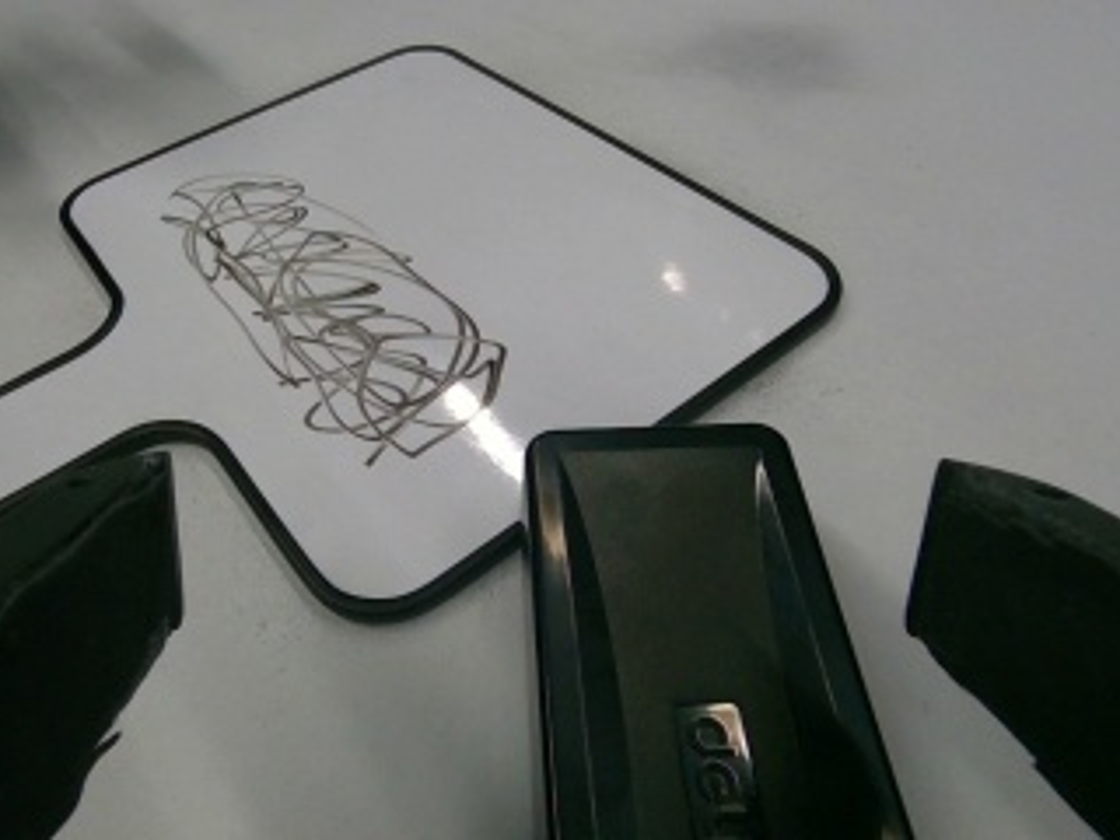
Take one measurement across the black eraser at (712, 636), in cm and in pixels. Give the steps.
Real size ≈ 4.8 cm
Opposite edges: (535, 647), (846, 628)
Size in the image = √((846 - 535)² + (647 - 628)²) = 312 px
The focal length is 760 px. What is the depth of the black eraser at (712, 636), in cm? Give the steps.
Distance from the camera = focal length · real size / size in the image = 760 · 4.8 / 312 = 11.7 cm
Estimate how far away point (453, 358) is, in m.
0.195
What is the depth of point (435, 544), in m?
0.161
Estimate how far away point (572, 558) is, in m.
0.127
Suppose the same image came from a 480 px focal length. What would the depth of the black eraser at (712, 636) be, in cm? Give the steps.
Distance from the camera = focal length · real size / size in the image = 480 · 4.8 / 312 = 7.4 cm
